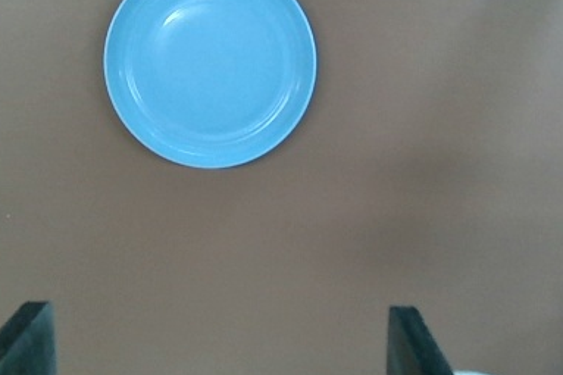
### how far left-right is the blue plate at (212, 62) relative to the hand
3.5 centimeters to the left

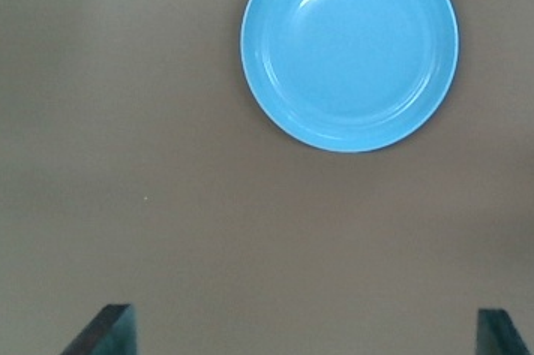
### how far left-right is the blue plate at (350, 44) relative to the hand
1.5 centimeters to the right

